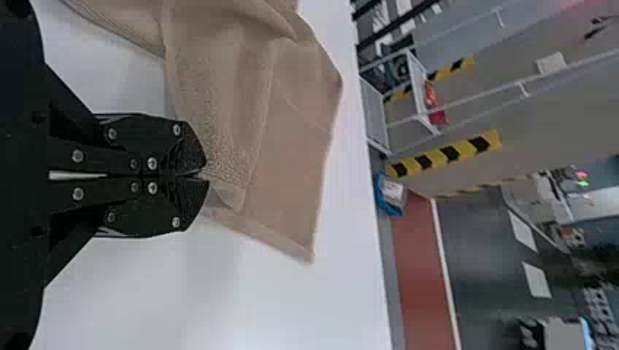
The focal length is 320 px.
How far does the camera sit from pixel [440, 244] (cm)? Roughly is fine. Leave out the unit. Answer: 286
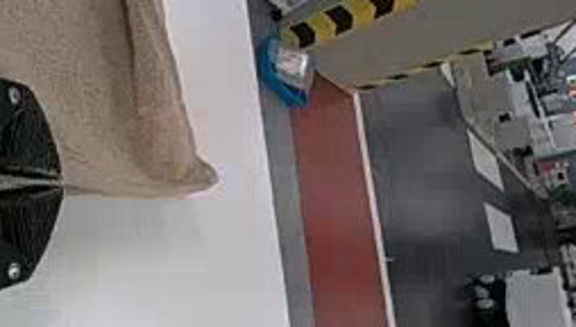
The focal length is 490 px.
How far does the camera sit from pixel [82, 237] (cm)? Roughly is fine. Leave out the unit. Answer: 25
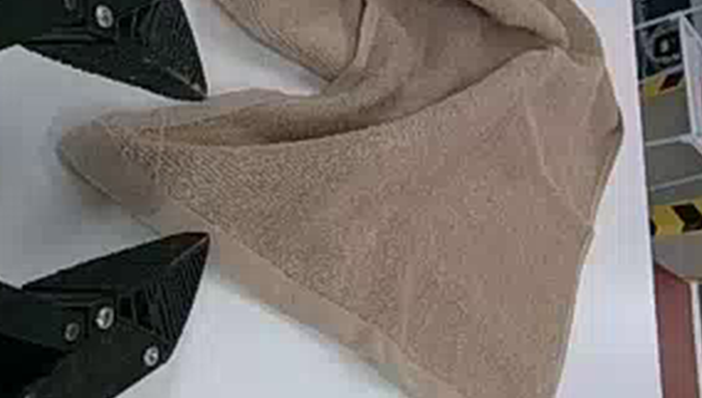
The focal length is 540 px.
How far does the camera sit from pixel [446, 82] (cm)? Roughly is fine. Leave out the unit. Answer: 33
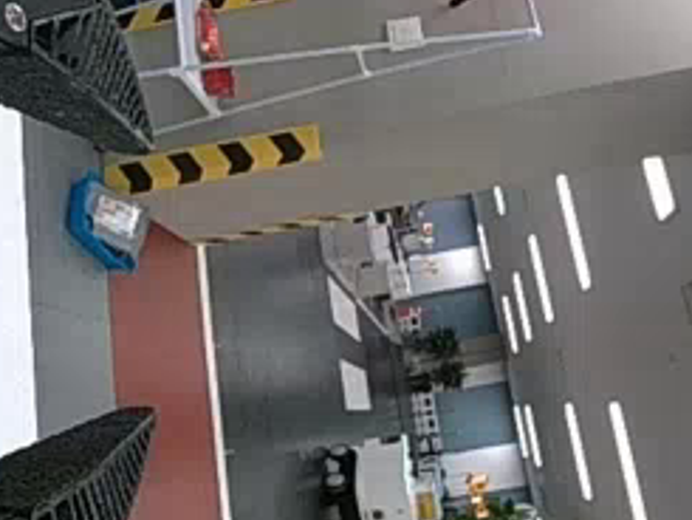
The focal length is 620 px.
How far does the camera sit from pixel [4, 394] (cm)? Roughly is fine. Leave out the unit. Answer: 42
